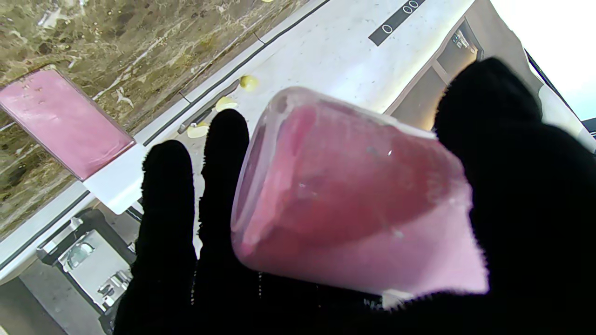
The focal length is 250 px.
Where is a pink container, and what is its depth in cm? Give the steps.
Location: (52, 110)
Opposite edges: (19, 78), (108, 162)
Size in the image = √((108 − 19)² + (162 − 78)²) = 122 px
Real size ≈ 10.2 cm
Distance = focal length × real size ÷ size in the image = 250 × 10.2 ÷ 122 = 20.9 cm
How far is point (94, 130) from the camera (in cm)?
22.8
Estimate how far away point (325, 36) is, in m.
0.65
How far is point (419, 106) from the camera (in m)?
0.65
